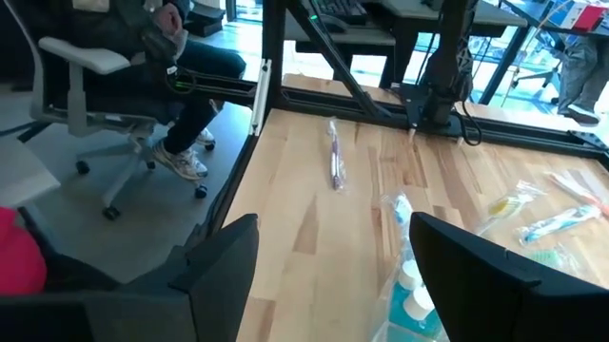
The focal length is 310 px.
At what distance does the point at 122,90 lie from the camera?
1105 mm

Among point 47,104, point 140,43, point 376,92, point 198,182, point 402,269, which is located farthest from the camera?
point 198,182

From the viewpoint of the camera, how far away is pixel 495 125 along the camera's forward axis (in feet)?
2.302

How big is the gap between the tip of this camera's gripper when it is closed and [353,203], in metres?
0.387

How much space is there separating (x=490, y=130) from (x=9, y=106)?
2.636 m

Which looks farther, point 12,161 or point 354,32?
point 354,32

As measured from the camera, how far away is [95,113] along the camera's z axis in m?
1.099

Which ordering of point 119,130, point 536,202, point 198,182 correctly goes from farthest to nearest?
point 198,182 > point 119,130 > point 536,202

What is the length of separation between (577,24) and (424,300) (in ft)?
7.854

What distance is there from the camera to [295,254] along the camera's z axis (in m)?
0.410

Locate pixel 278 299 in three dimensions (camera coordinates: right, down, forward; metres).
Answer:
(-0.037, 0.152, 0.361)

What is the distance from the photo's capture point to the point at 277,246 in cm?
41.5

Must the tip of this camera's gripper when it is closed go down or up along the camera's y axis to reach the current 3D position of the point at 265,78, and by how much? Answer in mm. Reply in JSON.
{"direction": "up", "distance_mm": 201}

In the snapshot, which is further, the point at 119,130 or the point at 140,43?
the point at 119,130

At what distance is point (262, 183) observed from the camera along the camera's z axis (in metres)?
0.501

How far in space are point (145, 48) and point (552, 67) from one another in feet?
11.896

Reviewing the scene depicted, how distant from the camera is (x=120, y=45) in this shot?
0.905 meters

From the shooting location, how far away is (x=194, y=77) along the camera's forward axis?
2.265 ft

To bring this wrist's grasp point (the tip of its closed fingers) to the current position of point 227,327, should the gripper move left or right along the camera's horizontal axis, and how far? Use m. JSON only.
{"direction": "left", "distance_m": 0.031}

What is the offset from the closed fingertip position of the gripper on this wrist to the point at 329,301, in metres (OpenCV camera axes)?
(0.013, 0.138, 0.258)

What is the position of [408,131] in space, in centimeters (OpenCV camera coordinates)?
(21.3, -8.5, 66.5)

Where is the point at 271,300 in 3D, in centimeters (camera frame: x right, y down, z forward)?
(-4.5, 15.2, 35.9)

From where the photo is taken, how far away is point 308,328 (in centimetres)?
34.1

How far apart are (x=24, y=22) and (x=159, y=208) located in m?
0.841

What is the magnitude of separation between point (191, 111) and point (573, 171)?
50.33 inches

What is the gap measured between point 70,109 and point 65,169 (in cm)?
72.0

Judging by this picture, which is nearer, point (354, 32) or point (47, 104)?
point (354, 32)
